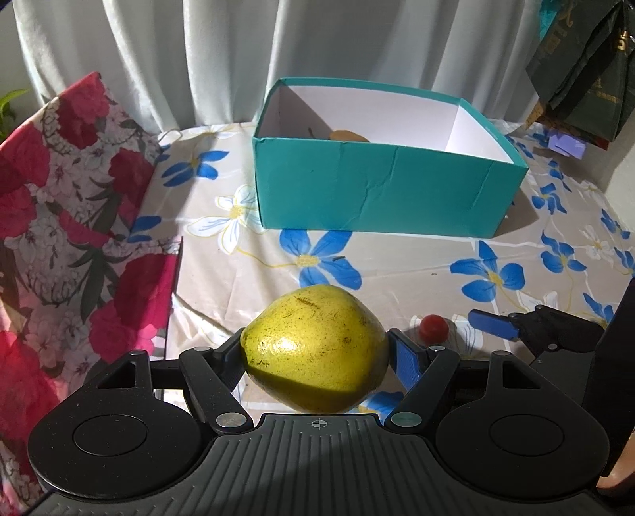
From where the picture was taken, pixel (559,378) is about 126 mm away.
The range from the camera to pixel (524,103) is 556 mm.
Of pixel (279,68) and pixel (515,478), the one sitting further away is pixel (279,68).
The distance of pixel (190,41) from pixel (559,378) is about 583 mm.
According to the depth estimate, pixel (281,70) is 423 mm from the camera.
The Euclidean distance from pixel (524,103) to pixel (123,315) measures 925 mm.
